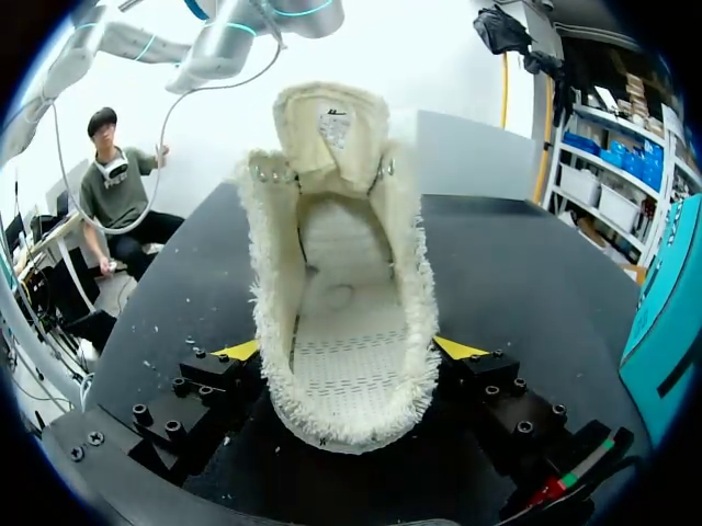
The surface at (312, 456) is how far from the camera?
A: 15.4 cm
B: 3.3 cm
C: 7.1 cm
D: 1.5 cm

C: 7.1 cm

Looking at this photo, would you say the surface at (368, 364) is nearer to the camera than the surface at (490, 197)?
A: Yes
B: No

A: Yes

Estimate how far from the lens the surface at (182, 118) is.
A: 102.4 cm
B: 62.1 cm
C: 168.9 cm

A: 102.4 cm

